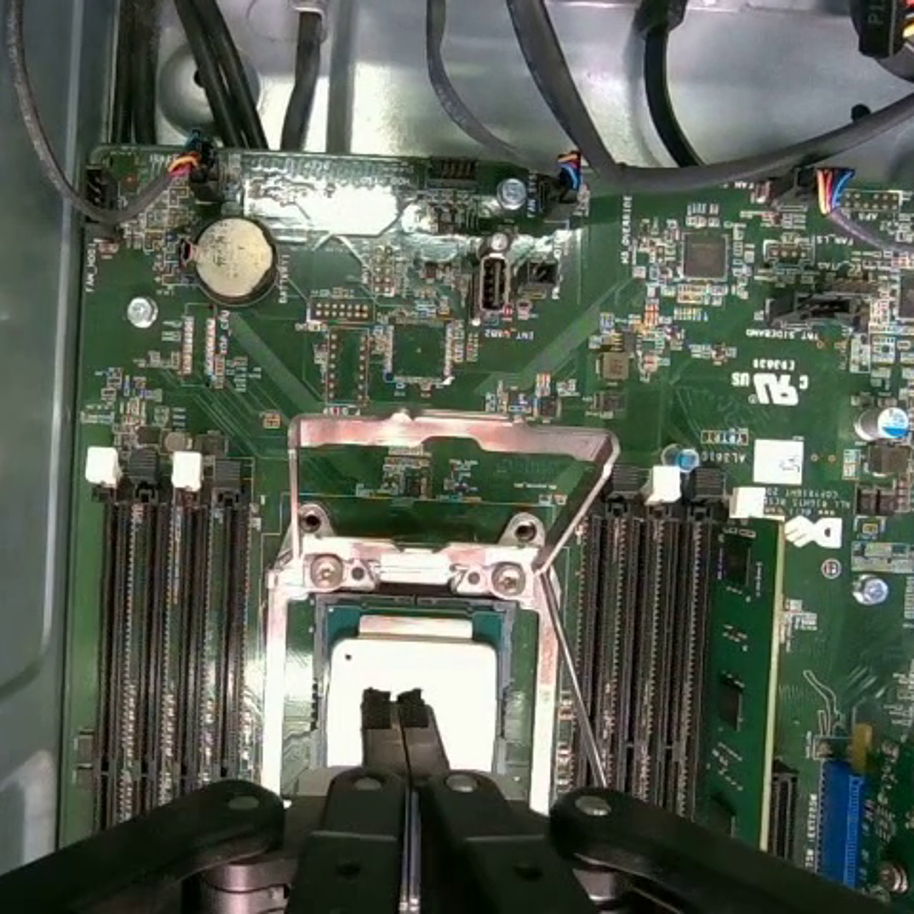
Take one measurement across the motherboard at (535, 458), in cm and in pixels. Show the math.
Real span: about 15.7 cm
Endpoints: (510, 787), (558, 178)
Span in the image = sqrt((558 - 510)^2 + (787 - 178)^2) = 611 px
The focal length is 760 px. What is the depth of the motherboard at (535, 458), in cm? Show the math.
Depth = focal length * real span / span in the image = 760 * 15.7 / 611 = 19.5 cm
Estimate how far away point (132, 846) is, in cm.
9.4
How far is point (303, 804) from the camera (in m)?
0.11
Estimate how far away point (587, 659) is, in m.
0.20
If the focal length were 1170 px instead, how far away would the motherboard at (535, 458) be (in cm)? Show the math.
Depth = focal length * real span / span in the image = 1170 * 15.7 / 611 = 30.1 cm
